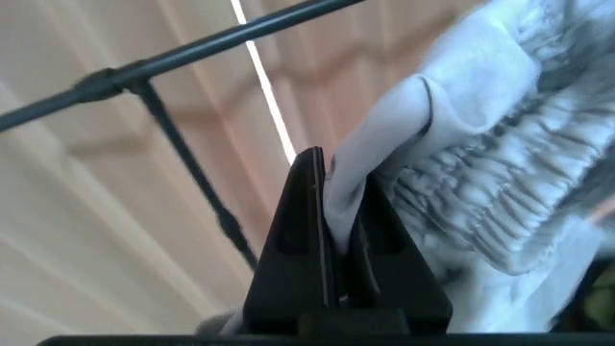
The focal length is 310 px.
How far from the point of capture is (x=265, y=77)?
2.053 ft

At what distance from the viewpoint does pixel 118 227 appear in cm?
80.2

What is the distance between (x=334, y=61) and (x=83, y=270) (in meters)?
0.852

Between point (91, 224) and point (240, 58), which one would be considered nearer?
point (240, 58)

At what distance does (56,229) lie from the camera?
75.5 cm

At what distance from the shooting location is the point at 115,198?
70.6 cm

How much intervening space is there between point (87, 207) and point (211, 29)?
20.65 inches

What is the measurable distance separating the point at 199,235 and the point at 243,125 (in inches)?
14.43

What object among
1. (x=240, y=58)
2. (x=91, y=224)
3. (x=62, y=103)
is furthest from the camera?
(x=91, y=224)

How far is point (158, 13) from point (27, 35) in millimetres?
205

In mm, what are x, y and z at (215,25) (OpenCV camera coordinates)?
(-151, -265, 565)

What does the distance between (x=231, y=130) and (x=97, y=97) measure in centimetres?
34.3

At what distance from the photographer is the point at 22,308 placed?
2.896 feet

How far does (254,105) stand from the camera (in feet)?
2.185

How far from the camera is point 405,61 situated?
71.0 centimetres

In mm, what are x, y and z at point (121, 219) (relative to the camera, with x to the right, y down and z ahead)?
(-434, 115, 765)

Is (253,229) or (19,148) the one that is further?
(253,229)

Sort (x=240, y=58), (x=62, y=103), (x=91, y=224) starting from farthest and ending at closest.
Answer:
1. (x=91, y=224)
2. (x=240, y=58)
3. (x=62, y=103)

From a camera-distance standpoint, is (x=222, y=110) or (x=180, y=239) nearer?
(x=222, y=110)

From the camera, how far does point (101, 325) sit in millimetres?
1014

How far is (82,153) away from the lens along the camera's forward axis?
2.078 feet

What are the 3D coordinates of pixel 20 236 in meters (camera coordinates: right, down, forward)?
(-0.656, 0.152, 0.740)

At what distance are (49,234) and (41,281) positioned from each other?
190 mm
